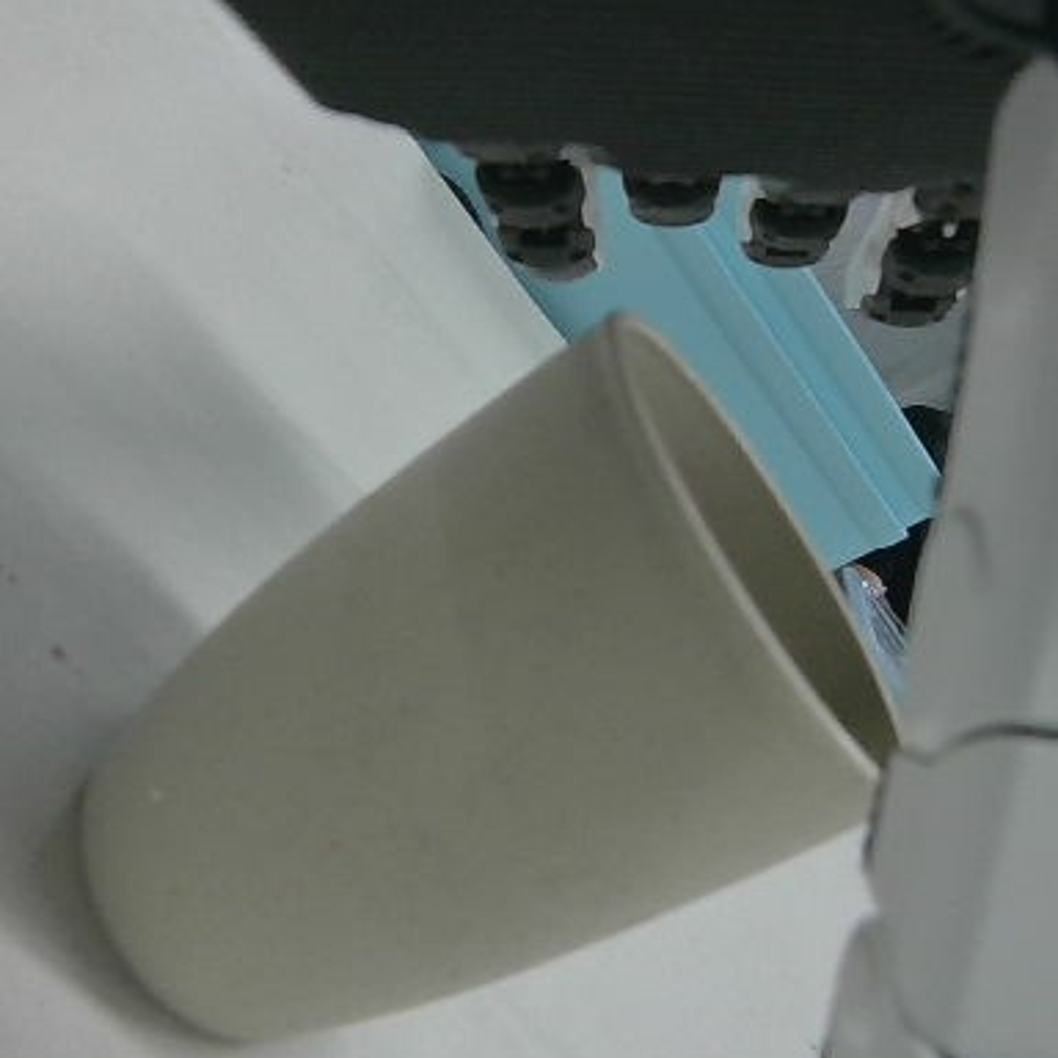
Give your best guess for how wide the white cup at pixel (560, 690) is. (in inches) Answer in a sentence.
The white cup at pixel (560, 690) is approximately 2.5 in in width.

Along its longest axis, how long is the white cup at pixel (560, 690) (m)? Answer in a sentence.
Measured along its longest side, the white cup at pixel (560, 690) is about 0.120 m.

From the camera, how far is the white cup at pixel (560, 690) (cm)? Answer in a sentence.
The distance between the lens and the white cup at pixel (560, 690) is 14.7 cm.

